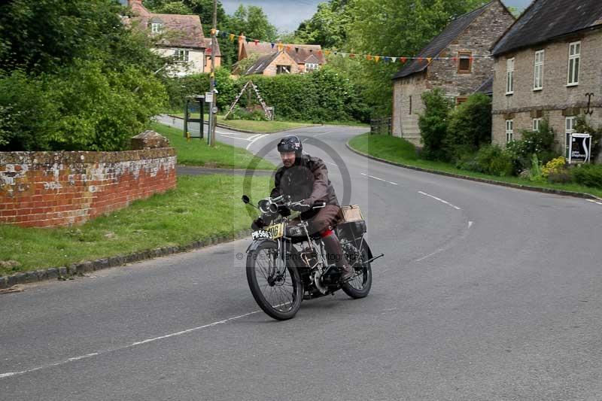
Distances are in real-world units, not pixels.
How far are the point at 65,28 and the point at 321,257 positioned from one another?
13.5 meters

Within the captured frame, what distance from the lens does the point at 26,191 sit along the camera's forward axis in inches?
484

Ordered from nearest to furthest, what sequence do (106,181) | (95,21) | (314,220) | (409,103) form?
(314,220)
(106,181)
(95,21)
(409,103)

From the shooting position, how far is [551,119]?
33.1m

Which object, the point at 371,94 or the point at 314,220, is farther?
the point at 371,94

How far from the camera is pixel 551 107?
33.1 metres

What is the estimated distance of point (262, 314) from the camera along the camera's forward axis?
26.3 feet

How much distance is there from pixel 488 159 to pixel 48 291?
29.4 meters

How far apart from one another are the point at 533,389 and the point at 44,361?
4018 millimetres

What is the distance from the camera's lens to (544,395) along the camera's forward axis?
5223 millimetres

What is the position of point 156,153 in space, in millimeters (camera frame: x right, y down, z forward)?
(-3365, -1101, 16844)

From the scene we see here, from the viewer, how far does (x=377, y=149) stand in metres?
49.2

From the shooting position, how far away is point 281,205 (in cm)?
803

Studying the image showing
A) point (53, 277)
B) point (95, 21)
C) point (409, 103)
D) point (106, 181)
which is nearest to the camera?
point (53, 277)

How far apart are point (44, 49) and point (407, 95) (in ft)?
128

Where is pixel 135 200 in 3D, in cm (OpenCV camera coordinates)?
(-362, 0, 1582)

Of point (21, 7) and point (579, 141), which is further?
point (579, 141)

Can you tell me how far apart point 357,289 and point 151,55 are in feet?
83.7

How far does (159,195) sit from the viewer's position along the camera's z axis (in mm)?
17109

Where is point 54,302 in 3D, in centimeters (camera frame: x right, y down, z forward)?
(-299, 123, 880)

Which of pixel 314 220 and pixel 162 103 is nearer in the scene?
pixel 314 220

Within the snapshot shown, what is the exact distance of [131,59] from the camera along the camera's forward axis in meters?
29.9

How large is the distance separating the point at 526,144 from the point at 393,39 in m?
26.7
